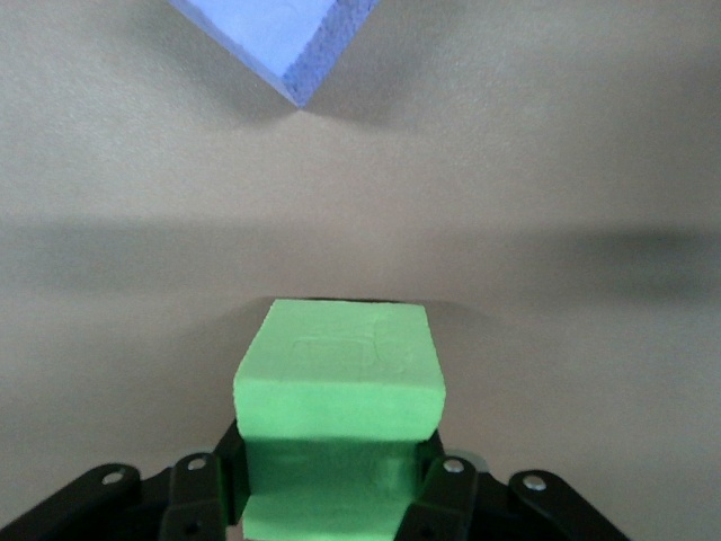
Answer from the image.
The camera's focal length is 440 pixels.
How far is the green block at column 338, row 390 to the spot at pixel column 170, row 290?

10.7 centimeters

Range to the green block at column 338, row 390?

12.0 centimeters

Depth check: is the spot at pixel column 587, row 23 in front of the spot at pixel column 100, row 491 from the camera's point of view?

no

Could you estimate how far the spot at pixel column 644, row 353 is from the camera?

20.2 centimeters

The spot at pixel column 51, row 336 is further than the spot at pixel column 159, row 32 by how much?

2.6 centimeters

Please tell me the depth of the spot at pixel column 32, row 256 as seen from the camera.

18.4 centimeters

